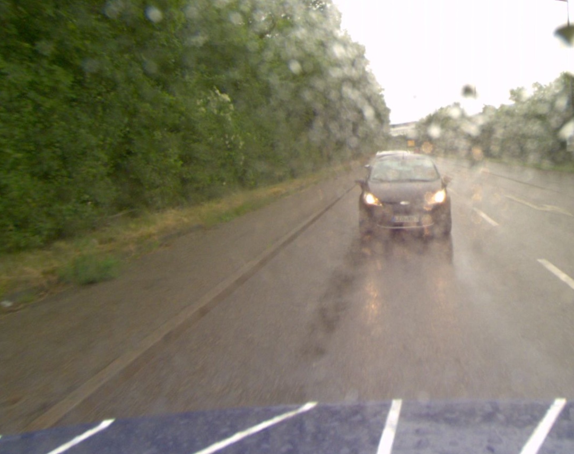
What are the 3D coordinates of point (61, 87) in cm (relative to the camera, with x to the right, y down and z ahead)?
(-306, -202, 754)

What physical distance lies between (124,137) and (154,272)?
10.6ft

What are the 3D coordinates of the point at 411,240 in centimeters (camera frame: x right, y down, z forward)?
(214, 24, 802)

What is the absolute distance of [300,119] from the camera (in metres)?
28.7

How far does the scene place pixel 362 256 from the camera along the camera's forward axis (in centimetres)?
783

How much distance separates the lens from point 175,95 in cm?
1275

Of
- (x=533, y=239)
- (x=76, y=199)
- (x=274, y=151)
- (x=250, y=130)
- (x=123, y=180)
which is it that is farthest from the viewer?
(x=274, y=151)

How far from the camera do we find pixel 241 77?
18869 millimetres

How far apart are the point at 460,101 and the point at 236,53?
64.5 metres

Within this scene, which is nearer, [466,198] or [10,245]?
[10,245]

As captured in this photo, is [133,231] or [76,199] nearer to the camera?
[76,199]

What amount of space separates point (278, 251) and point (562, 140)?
27401mm

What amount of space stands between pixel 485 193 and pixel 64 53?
12.9m

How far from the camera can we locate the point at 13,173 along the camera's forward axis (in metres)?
7.38

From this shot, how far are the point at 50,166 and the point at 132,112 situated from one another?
129 inches

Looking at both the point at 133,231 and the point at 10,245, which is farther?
the point at 133,231

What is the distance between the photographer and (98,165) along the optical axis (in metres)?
9.00

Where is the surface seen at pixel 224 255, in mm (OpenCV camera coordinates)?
(-893, 421, 8382)

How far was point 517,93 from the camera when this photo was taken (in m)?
41.2

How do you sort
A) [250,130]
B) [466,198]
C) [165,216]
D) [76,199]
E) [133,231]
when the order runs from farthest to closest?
1. [250,130]
2. [466,198]
3. [165,216]
4. [133,231]
5. [76,199]

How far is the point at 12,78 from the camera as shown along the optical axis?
24.3 ft

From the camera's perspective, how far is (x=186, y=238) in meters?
10.4

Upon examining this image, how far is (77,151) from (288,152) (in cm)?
1547
